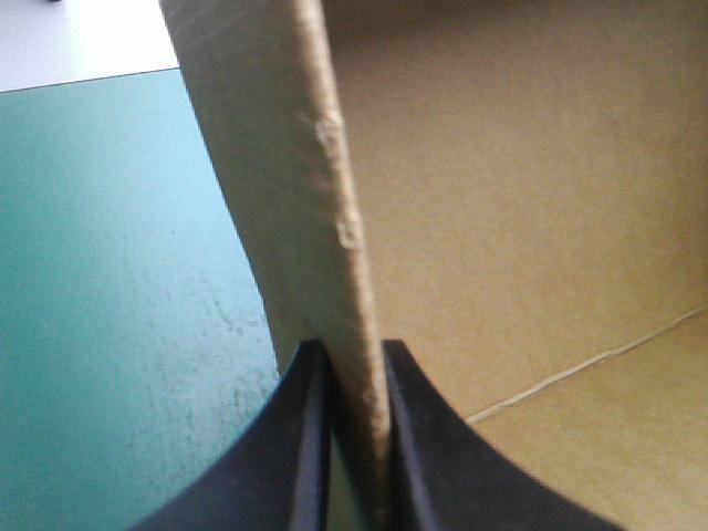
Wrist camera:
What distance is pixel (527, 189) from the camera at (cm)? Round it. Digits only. 21
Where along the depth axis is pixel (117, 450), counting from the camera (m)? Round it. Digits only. 0.34
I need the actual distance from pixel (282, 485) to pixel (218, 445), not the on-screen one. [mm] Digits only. 314
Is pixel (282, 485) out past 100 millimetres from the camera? No.
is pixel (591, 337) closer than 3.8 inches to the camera No.
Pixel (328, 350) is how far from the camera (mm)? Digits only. 107
